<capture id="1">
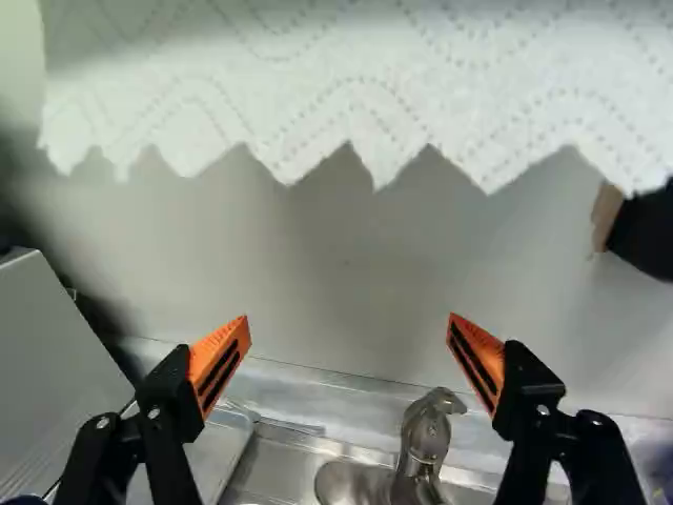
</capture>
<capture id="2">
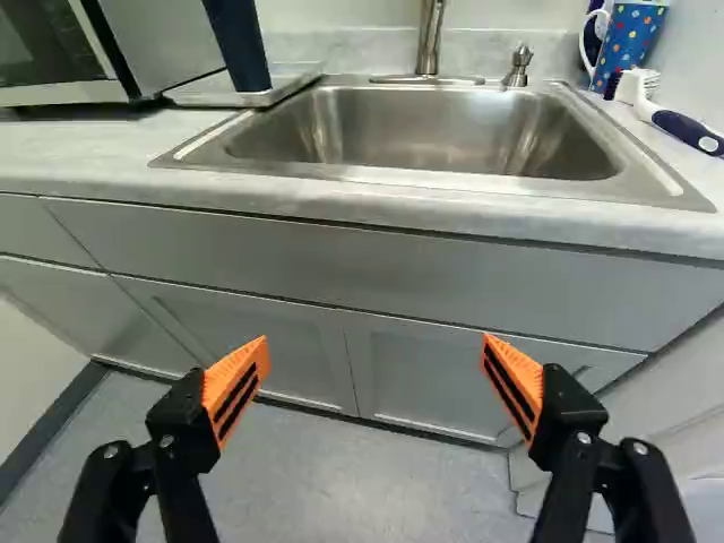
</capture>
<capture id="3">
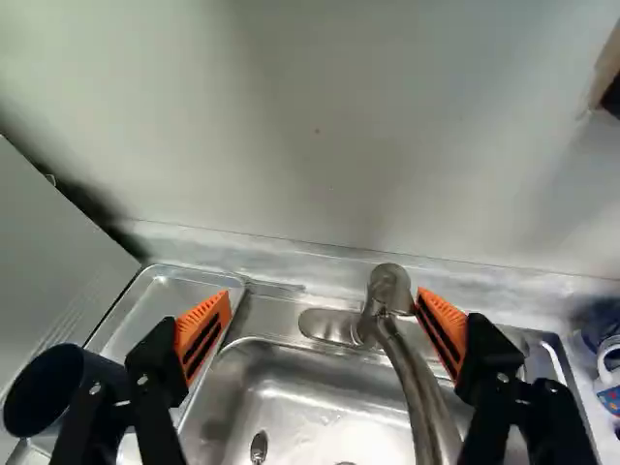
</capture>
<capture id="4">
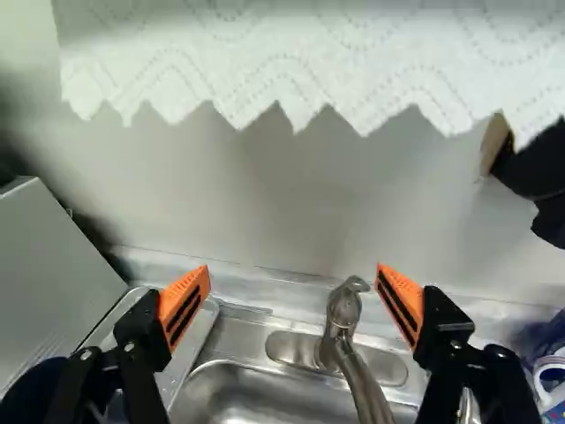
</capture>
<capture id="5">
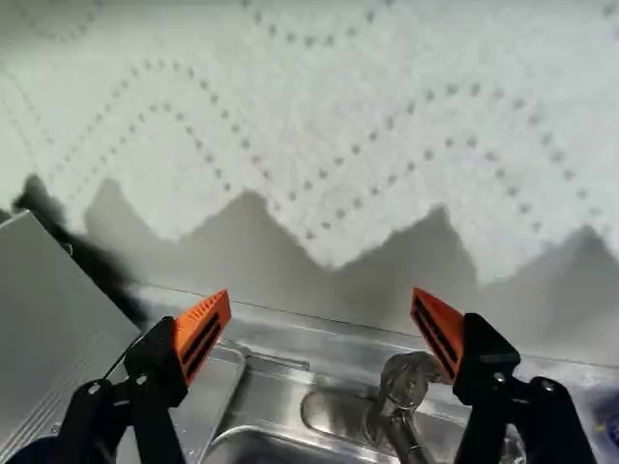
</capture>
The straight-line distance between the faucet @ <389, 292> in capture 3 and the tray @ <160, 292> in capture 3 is forty-seven centimetres.
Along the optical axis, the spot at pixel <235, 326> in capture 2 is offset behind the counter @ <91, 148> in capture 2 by sixteen centimetres.
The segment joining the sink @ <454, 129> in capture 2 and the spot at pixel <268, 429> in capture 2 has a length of one hundred five centimetres.
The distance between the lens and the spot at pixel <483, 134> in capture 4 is twenty-three centimetres.
